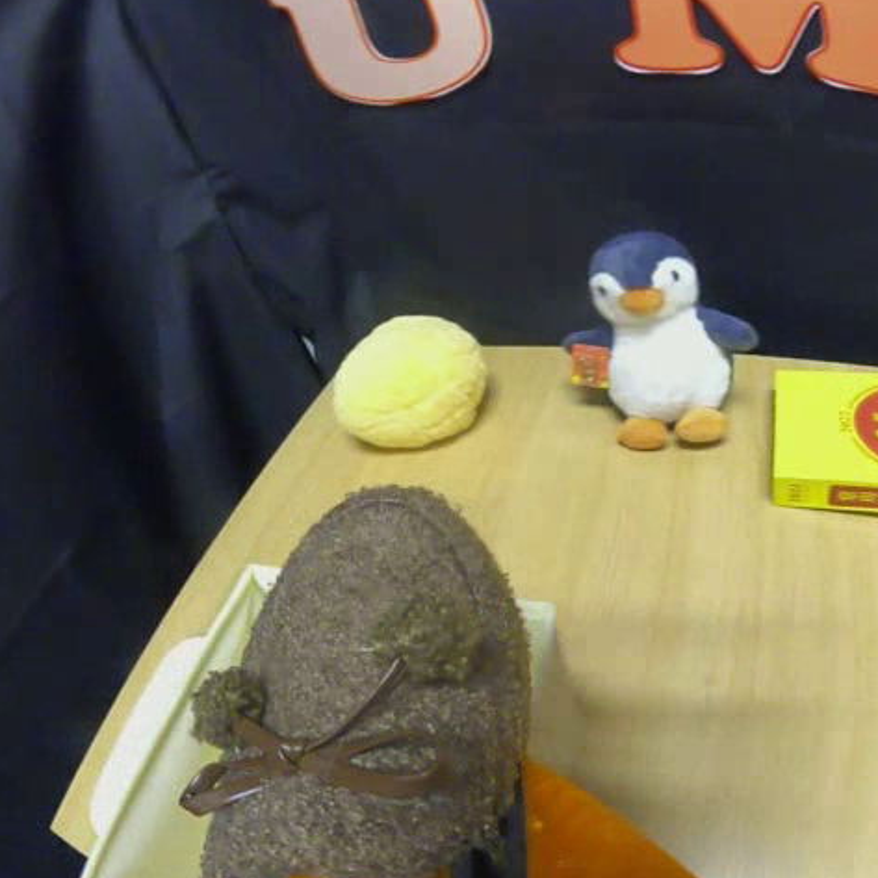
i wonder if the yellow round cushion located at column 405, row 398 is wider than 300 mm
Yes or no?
No
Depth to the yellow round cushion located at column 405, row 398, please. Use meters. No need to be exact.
Depth: 0.59 m.
